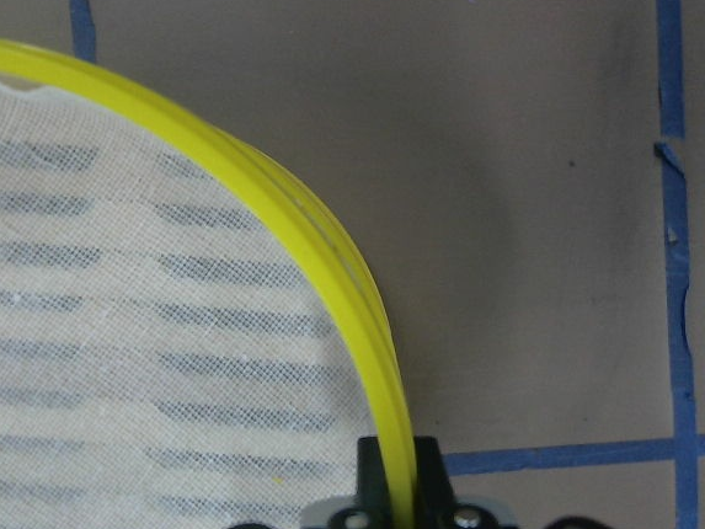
Please tell me whether point [650, 450] or point [131, 425] is farther from the camera. Point [650, 450].
How far back from the lens is point [589, 53]? 23.5 cm.
Give the depth of point [31, 338] relative to the camera. 16.1 cm.
From the camera's point of view, is point [26, 514] more than 9.5 cm away? (Y/N) Y.
Report the depth value at point [103, 42]. 23.7 cm.
